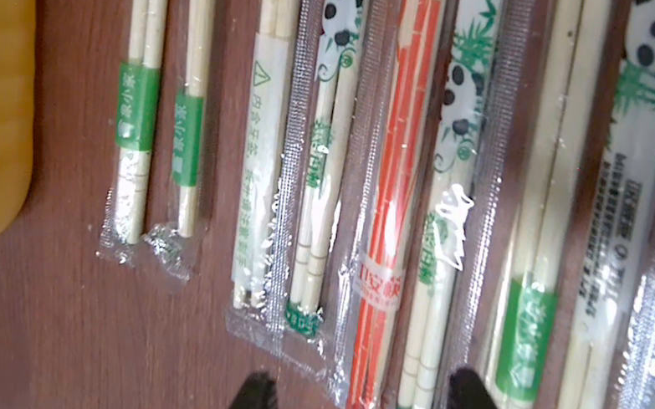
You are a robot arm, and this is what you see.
(1) Tell me how far into the scene point x=411, y=293 sits, measured from the camera.
Solution: ~15.7cm
(2) Report the depth value at point x=596, y=142.
Solution: ~11.9cm
(3) Give an estimate of the distance between point x=305, y=153 and point x=209, y=233.
Solution: ~5.0cm
(4) From the viewpoint of this shot, is point x=534, y=131 under 25cm away?
Solution: Yes
(5) Estimate, in the real 3D scene, the distance from point x=101, y=140 to point x=411, y=293.
Solution: ~11.9cm
(6) Give me the range from the camera to point x=335, y=36.
Solution: ~14.1cm
(7) What's the depth of point x=305, y=153 in this frame?
Solution: ~15.9cm
(8) How far into the scene is point x=101, y=140, counting from the camera?
Solution: ~20.3cm
